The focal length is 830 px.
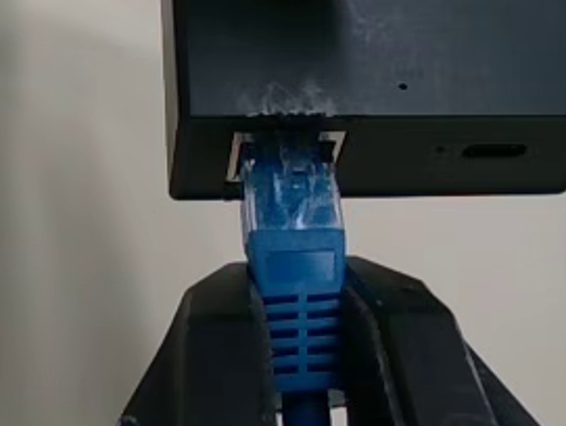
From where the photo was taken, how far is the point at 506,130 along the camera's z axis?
0.366ft

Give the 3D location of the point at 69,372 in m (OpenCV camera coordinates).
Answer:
(-0.056, 0.042, 0.213)

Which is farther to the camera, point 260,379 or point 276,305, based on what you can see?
point 276,305

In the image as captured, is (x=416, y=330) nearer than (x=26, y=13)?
Yes

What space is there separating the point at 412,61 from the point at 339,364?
4.3 centimetres

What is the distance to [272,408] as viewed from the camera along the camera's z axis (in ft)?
0.226

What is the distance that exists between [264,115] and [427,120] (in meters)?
0.021

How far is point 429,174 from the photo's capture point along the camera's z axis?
0.117 m

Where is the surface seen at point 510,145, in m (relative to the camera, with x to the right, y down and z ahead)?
(0.031, -0.009, 0.116)

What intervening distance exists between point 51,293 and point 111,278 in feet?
0.074

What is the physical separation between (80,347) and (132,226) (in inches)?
2.05

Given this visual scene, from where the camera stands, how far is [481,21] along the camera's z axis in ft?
0.391

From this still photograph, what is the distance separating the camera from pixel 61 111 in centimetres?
26.8

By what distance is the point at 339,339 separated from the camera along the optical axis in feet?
0.310

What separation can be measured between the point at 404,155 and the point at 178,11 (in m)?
0.036

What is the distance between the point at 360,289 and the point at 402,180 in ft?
0.092

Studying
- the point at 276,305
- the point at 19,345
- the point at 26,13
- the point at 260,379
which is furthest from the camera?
the point at 26,13

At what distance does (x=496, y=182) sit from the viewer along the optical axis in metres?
0.121

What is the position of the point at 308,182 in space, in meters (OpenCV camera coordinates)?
(0.003, -0.004, 0.105)

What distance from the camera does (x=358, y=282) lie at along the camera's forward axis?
0.311ft

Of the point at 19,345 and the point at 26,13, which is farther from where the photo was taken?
the point at 26,13

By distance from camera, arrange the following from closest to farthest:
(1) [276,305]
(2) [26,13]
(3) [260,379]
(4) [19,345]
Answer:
(3) [260,379] → (1) [276,305] → (4) [19,345] → (2) [26,13]

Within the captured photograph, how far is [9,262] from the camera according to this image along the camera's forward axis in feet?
0.721
